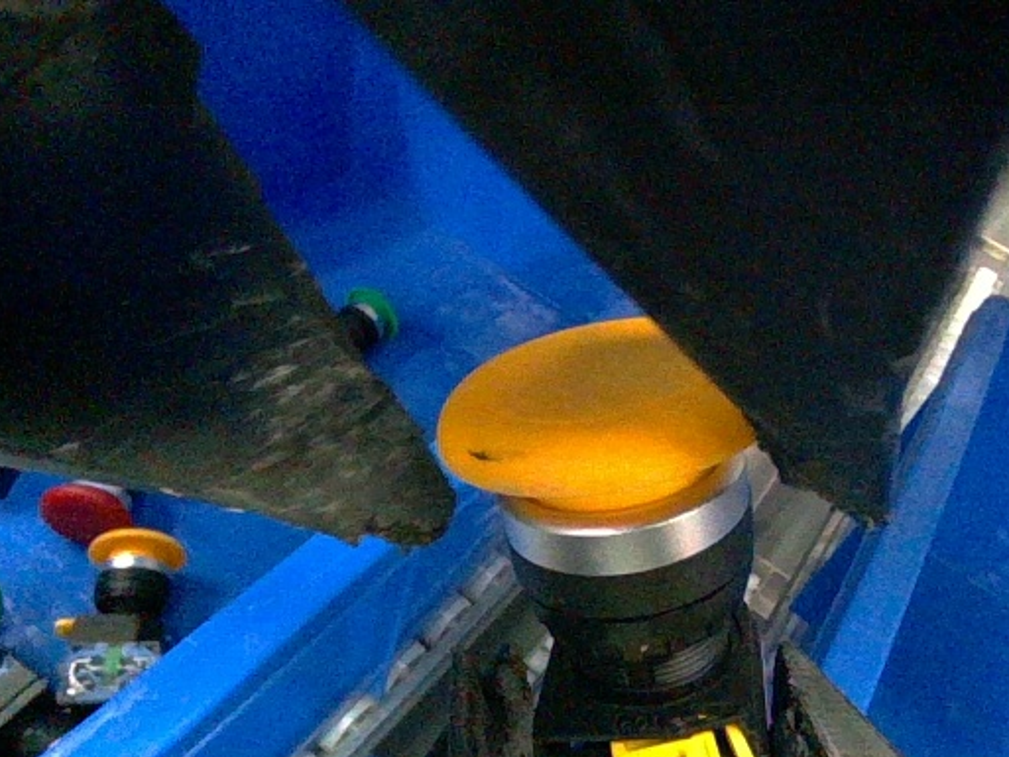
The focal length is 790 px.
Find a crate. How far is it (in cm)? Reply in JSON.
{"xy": [189, 752], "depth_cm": 17.8}
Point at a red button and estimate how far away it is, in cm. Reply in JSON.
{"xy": [75, 510], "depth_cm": 33.8}
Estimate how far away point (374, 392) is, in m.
0.086
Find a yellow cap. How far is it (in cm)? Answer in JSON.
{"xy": [593, 417], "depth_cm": 7.4}
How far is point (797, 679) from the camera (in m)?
0.081
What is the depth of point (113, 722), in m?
0.169
